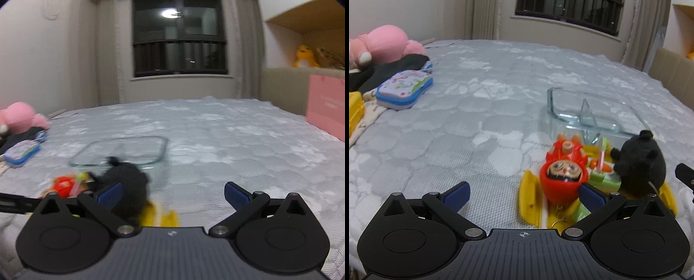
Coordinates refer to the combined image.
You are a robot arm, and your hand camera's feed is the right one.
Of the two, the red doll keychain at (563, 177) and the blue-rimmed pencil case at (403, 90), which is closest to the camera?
red doll keychain
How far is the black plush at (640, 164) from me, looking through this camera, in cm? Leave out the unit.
16.2
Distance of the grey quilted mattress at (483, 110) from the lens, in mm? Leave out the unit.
324
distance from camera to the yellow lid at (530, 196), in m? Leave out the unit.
0.177
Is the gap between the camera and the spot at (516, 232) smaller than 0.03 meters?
no
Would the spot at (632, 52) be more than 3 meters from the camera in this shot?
no
